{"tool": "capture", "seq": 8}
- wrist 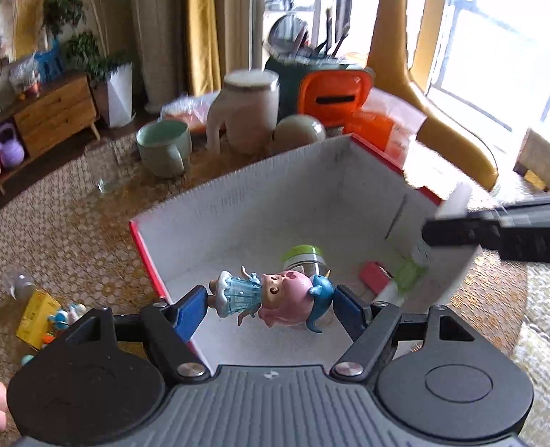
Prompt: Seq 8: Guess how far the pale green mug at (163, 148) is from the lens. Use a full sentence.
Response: From where the picture was taken, the pale green mug at (163, 148) is about 0.353 meters away.

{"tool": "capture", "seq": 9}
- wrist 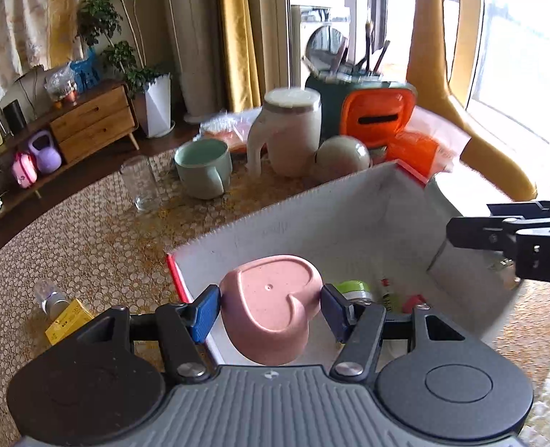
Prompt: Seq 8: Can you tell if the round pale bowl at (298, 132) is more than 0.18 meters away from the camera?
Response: Yep.

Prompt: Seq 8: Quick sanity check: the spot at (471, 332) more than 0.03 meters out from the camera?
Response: Yep.

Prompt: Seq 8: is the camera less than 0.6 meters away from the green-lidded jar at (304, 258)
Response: Yep.

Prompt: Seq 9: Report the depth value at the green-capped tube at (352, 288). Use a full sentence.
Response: From the lens, the green-capped tube at (352, 288) is about 0.251 meters away.

